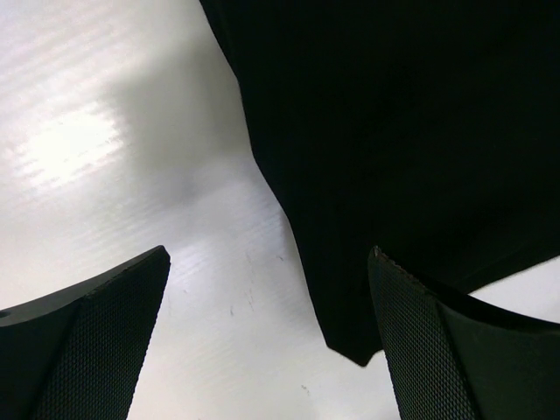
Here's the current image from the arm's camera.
**Question:** Which one is farther, camera-wise: point (409, 118) or point (351, 276)?
**Answer:** point (351, 276)

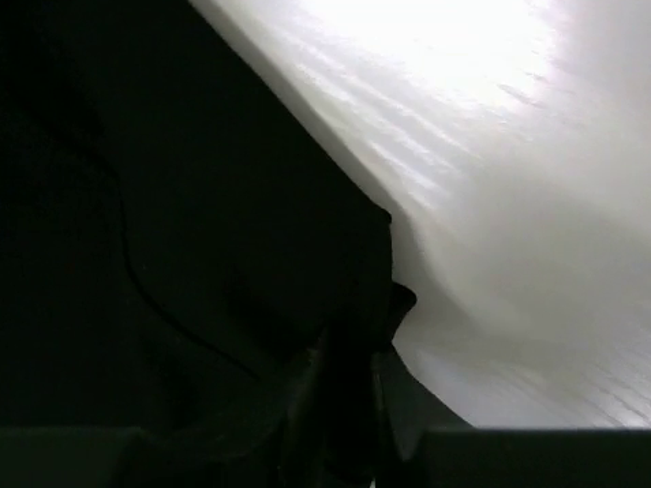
**Question:** Which one is farther, camera-wise: point (385, 281) or point (613, 141)?
**Answer:** point (385, 281)

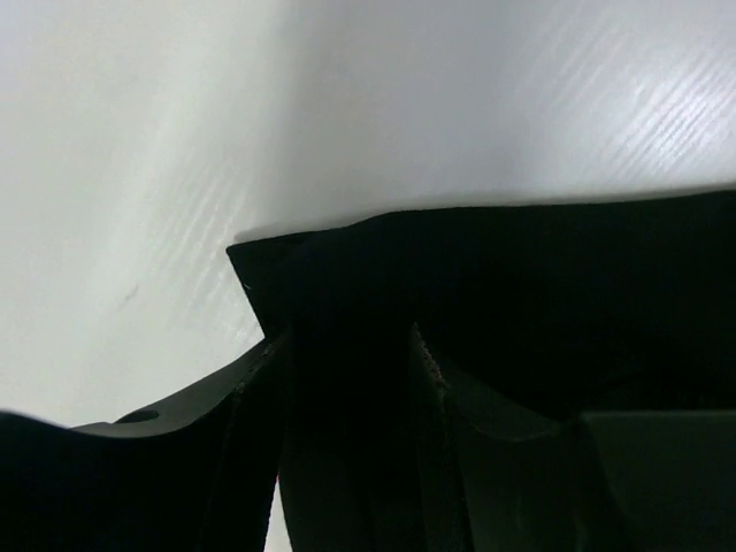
**Question:** Which one is farther, camera-wise: point (582, 482) or point (306, 331)?
**Answer:** point (306, 331)

